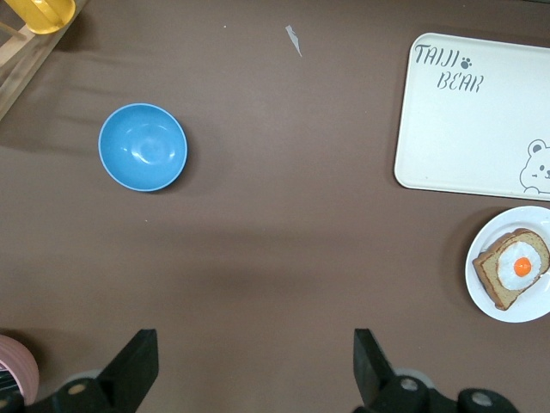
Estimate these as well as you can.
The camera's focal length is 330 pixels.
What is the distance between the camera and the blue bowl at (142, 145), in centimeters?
55.2 cm

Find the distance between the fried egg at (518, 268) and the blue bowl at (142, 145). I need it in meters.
0.698 m

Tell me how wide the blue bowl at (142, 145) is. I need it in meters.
0.135 m

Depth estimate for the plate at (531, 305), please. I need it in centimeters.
63.0 cm

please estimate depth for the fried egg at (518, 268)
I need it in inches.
23.6 in

